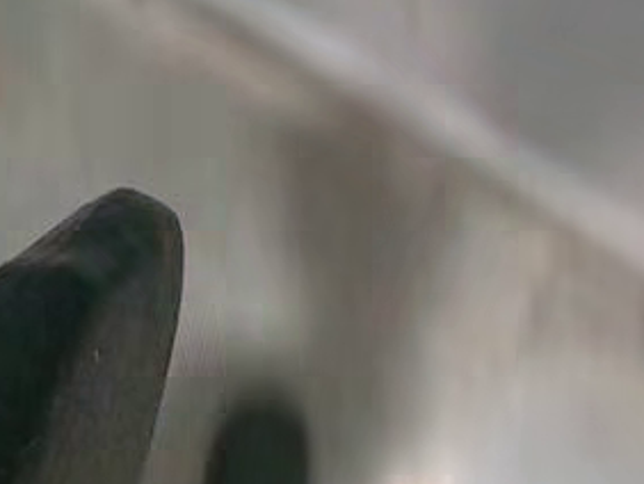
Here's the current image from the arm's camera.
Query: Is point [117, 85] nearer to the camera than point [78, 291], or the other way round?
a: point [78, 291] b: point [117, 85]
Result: a: point [78, 291]
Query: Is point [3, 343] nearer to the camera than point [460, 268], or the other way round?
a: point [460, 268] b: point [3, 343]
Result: b: point [3, 343]
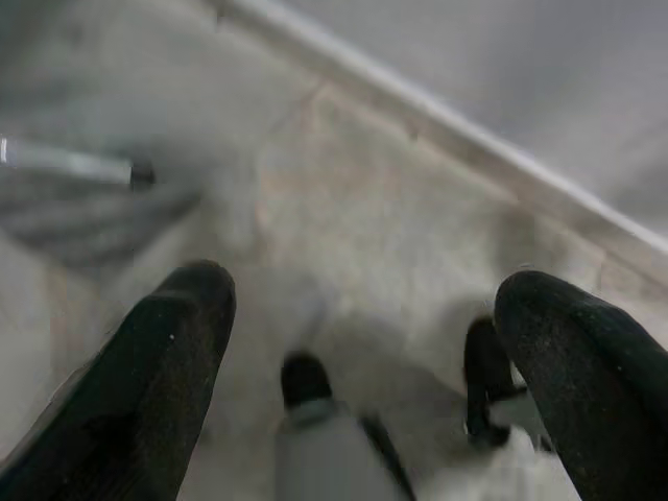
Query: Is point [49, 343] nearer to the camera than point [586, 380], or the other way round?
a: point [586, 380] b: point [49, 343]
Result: a: point [586, 380]
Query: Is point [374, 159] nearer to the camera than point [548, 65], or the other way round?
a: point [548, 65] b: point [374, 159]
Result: a: point [548, 65]
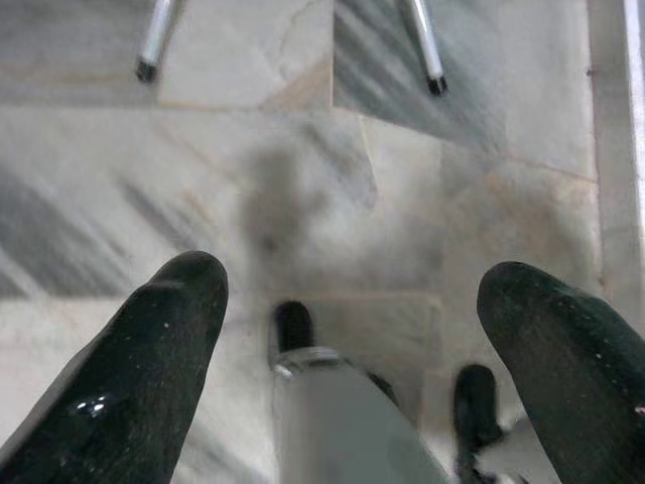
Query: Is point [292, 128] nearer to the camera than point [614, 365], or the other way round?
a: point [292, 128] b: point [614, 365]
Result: b: point [614, 365]
